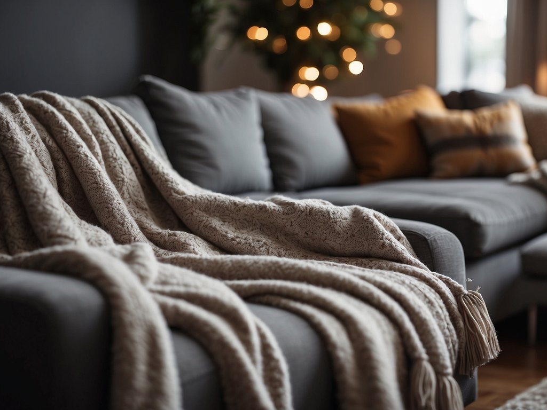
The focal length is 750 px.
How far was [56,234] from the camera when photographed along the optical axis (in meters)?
1.35

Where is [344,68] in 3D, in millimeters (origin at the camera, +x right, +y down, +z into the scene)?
(453, -866, 4760)

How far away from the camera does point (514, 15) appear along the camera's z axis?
4.49 meters

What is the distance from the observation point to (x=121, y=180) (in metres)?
1.71

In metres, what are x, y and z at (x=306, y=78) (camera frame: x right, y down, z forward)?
(0.21, -0.80, 4.73)

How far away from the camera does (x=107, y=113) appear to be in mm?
1843

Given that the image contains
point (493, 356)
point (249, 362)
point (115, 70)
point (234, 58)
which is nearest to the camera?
point (249, 362)

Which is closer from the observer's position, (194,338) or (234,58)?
(194,338)

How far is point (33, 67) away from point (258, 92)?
158cm

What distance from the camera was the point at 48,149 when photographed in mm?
1634

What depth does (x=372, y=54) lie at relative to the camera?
5030 millimetres

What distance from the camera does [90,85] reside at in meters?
4.30

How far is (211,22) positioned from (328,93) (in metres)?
1.25

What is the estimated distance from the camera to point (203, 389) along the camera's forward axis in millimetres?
1089

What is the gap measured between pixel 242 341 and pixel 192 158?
1.33m

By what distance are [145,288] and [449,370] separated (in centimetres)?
57

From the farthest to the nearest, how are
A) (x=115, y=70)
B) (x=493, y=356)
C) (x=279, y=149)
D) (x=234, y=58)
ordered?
(x=234, y=58) → (x=115, y=70) → (x=279, y=149) → (x=493, y=356)

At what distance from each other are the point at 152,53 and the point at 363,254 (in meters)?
3.43

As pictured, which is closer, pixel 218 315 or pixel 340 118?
pixel 218 315

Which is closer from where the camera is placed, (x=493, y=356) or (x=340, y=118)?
(x=493, y=356)

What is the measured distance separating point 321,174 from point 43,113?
4.58 ft

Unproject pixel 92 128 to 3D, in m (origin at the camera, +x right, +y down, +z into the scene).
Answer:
(-0.42, -0.18, 1.77)

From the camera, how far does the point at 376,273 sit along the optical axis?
146cm
